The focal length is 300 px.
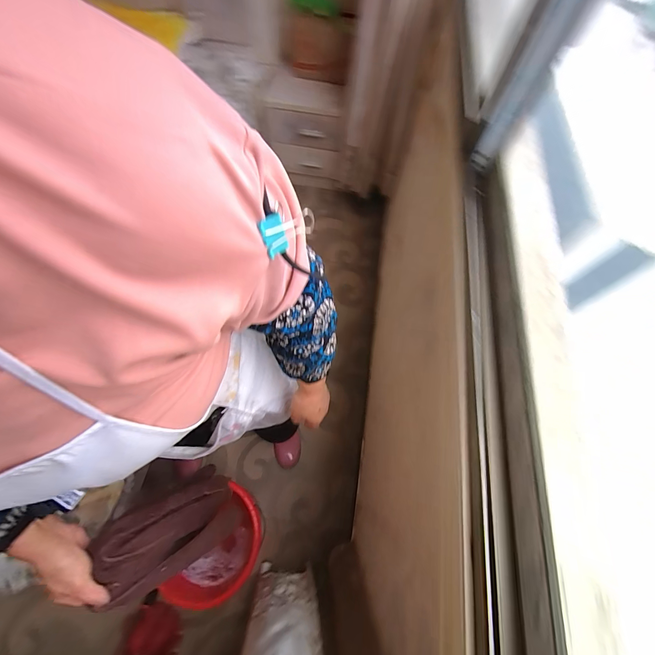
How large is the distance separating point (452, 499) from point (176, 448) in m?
0.60

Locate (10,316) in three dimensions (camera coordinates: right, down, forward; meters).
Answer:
(-0.136, -0.005, 0.131)

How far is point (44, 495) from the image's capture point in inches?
10.50

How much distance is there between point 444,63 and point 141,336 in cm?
115.5

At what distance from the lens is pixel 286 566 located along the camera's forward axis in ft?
3.33

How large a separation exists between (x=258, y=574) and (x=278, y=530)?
0.455 feet

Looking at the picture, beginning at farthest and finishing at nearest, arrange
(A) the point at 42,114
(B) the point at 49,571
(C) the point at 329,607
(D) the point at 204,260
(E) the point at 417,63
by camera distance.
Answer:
(E) the point at 417,63
(C) the point at 329,607
(B) the point at 49,571
(D) the point at 204,260
(A) the point at 42,114

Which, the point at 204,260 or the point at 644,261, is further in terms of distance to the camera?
the point at 644,261

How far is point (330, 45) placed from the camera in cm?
135.6

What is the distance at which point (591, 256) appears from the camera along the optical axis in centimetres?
65.9

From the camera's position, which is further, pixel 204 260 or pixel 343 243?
pixel 343 243

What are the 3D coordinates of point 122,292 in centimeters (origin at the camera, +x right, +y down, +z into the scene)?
(-9.6, -1.6, 14.2)

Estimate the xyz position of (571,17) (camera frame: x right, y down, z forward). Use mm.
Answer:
(291, -370, 364)

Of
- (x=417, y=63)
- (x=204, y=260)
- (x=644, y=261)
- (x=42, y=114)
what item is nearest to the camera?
(x=42, y=114)

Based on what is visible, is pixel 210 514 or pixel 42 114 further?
pixel 210 514

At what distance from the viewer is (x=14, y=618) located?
100.4 centimetres

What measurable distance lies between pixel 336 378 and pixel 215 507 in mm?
743

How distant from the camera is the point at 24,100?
3.78 inches

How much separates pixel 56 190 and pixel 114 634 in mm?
1406

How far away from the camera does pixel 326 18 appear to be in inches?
51.47

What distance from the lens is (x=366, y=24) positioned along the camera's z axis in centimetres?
121.6

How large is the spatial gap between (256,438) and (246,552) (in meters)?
0.38

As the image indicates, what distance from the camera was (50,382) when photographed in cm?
16.6
